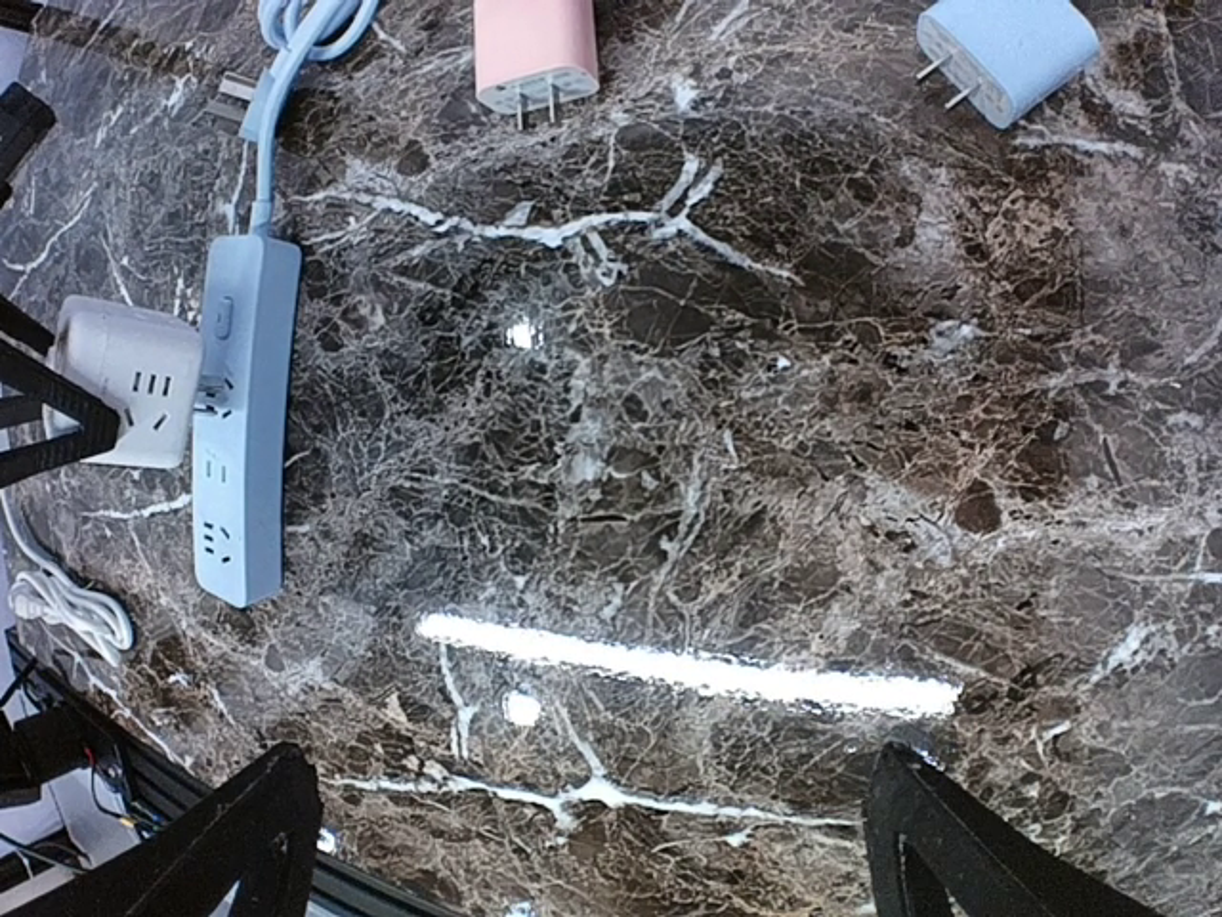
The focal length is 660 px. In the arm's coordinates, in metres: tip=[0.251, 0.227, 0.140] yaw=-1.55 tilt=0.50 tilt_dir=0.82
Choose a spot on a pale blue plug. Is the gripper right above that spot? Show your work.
Pale blue plug: at (1005, 54)
Spot straight below the gripper: (738, 575)
Error right in the image ≈ 0.089 m
Error up in the image ≈ 0.162 m
Image right, in the arm's axes = (cos(yaw), sin(yaw)) = (cos(-1.55), sin(-1.55)) = (0.021, -1.000)
Image up, in the arm's axes = (-sin(yaw), cos(yaw)) = (1.000, 0.021)
Move = error right * image right + error up * image up = 0.089 * (0.021, -1.000) + 0.162 * (1.000, 0.021) = (0.164, -0.086) m
Target = tip + move = (0.251, 0.227) + (0.164, -0.086) = (0.415, 0.141) m
Distance to move = sqrt(0.164^2 + (-0.086)^2) = 0.185 m
Lined up (within 0.02 m)? 0.185 >= 0.02, so no
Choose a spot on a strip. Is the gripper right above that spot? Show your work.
Strip: at (243, 419)
Spot straight below the gripper: (738, 575)
Error right in the image ≈ -0.208 m
Error up in the image ≈ 0.053 m
Image right, in the arm's axes = (cos(yaw), sin(yaw)) = (cos(-1.55), sin(-1.55)) = (0.021, -1.000)
Image up, in the arm's axes = (-sin(yaw), cos(yaw)) = (1.000, 0.021)
Move = error right * image right + error up * image up = -0.208 * (0.021, -1.000) + 0.053 * (1.000, 0.021) = (0.049, 0.209) m
Target = tip + move = (0.251, 0.227) + (0.049, 0.209) = (0.300, 0.436) m
Distance to move = sqrt(0.049^2 + 0.209^2) = 0.215 m
Lined up (within 0.02 m)? 0.215 >= 0.02, so no
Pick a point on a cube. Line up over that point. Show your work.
Cube: at (132, 383)
Spot straight below the gripper: (738, 575)
Error right in the image ≈ -0.202 m
Error up in the image ≈ 0.071 m
Image right, in the arm's axes = (cos(yaw), sin(yaw)) = (cos(-1.55), sin(-1.55)) = (0.021, -1.000)
Image up, in the arm's axes = (-sin(yaw), cos(yaw)) = (1.000, 0.021)
Move = error right * image right + error up * image up = -0.202 * (0.021, -1.000) + 0.071 * (1.000, 0.021) = (0.067, 0.203) m
Target = tip + move = (0.251, 0.227) + (0.067, 0.203) = (0.318, 0.430) m
Distance to move = sqrt(0.067^2 + 0.203^2) = 0.214 m
Lined up to begin with (within 0.02 m)? 0.214 >= 0.02, so no
